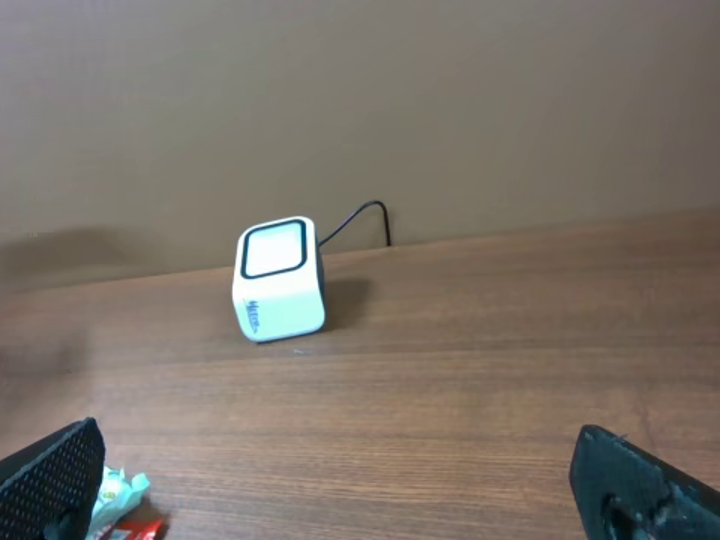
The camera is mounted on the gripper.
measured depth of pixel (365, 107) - 568 mm.
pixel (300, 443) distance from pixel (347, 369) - 86 mm.
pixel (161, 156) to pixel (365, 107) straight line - 290 mm.
